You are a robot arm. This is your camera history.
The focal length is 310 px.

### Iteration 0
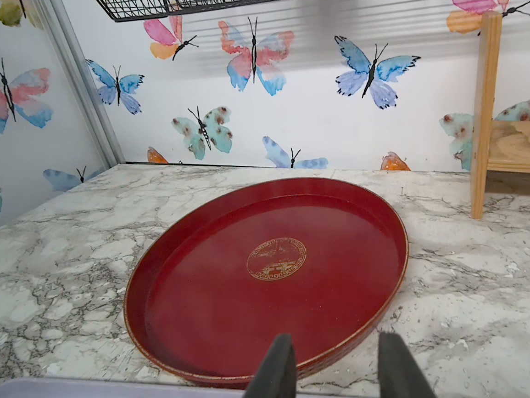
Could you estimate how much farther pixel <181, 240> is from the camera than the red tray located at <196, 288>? 0.077 m behind.
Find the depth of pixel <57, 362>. 0.331 m from the camera.

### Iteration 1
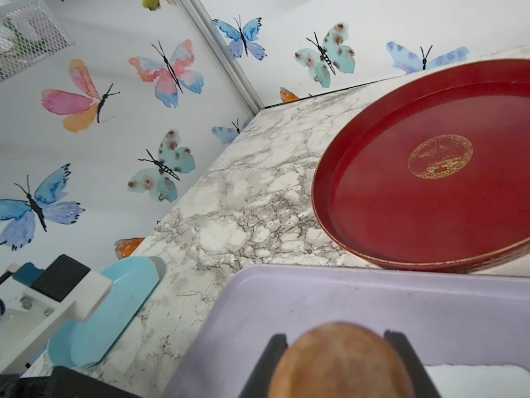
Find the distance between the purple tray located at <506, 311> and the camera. Approximately 0.184 m.
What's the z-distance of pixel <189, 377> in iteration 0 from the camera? 0.259 m or so.
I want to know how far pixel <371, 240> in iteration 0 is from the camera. The camera is 0.356 m from pixel <371, 240> in iteration 0.
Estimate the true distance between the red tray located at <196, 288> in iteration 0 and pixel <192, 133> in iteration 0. Roughly 0.418 m.
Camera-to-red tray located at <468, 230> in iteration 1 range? The red tray located at <468, 230> in iteration 1 sits about 0.236 m away.
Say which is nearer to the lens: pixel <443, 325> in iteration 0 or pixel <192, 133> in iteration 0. It's pixel <443, 325> in iteration 0.
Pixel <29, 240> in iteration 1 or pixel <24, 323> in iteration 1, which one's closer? Should be pixel <24, 323> in iteration 1.
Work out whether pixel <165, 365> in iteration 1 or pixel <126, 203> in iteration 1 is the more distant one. Pixel <126, 203> in iteration 1, it's more distant.
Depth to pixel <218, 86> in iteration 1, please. Approximately 0.787 m.
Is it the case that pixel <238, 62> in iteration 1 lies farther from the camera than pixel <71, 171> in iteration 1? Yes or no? Yes.
